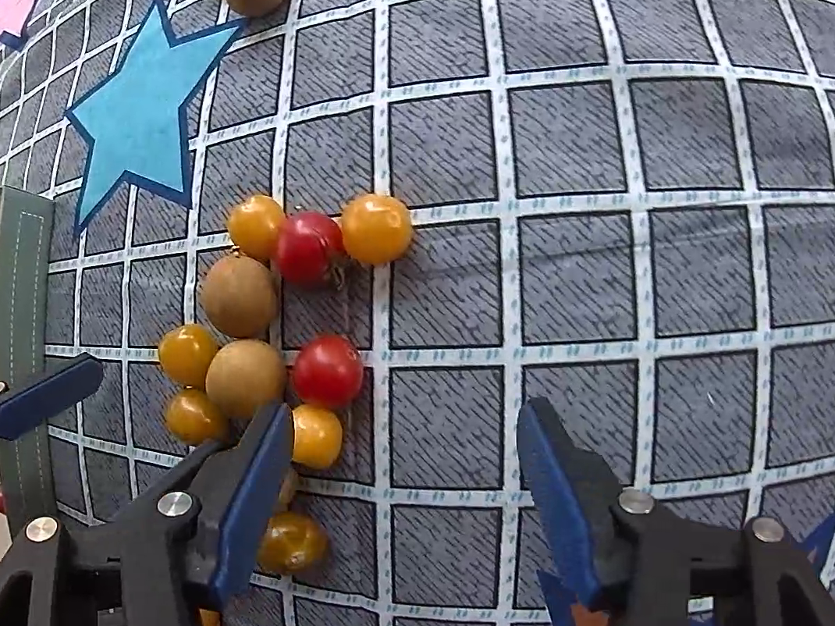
How wide must the gripper open to fit around the red tomato at <326, 367>?
Roughly 21 millimeters.
I want to know how far the stray orange fruit at <318, 430> is from the camera.
Its depth is about 137 millimeters.
How far would I have to move to get from the stray orange fruit at <318, 430> to the blue star at <131, 123> in a straight line?
About 171 millimeters apart.
